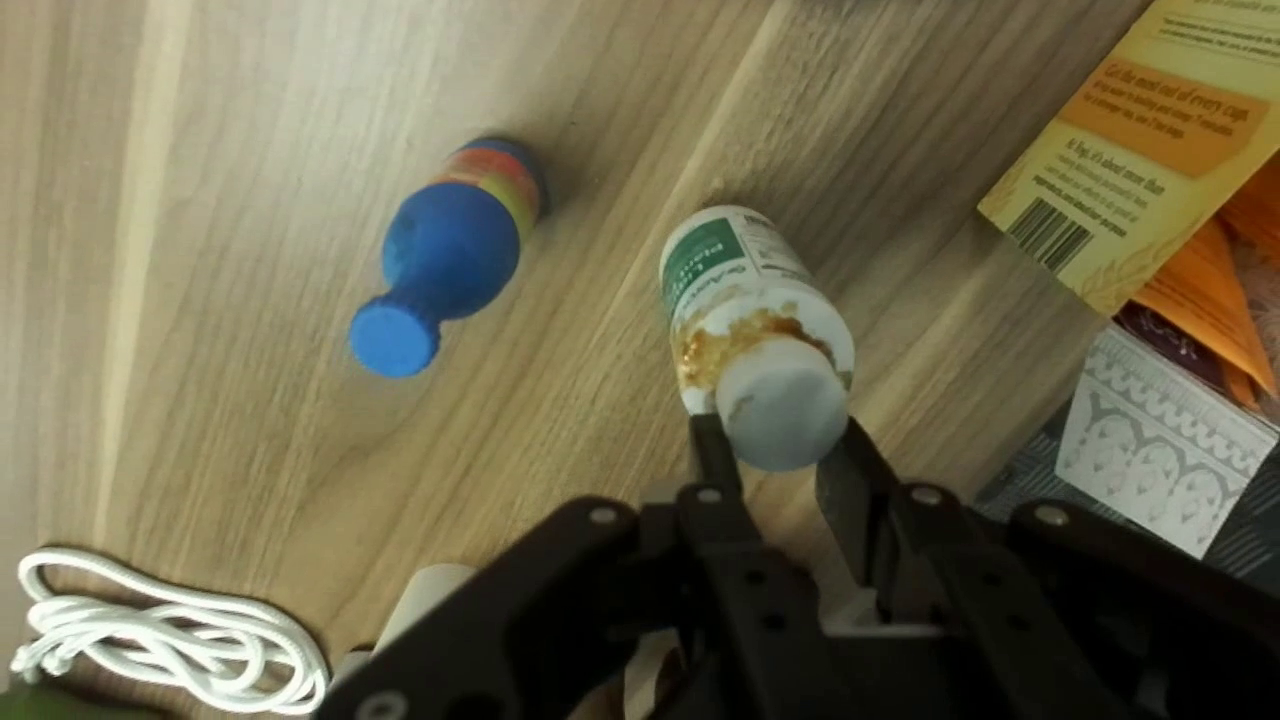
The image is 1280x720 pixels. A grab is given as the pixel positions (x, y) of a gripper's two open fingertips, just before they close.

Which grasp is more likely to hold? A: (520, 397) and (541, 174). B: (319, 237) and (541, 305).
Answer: B

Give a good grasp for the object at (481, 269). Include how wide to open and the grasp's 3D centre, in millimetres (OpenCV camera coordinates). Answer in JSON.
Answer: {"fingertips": [[339, 242], [523, 300]], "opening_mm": 44, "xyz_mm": [-49, -22, 171]}

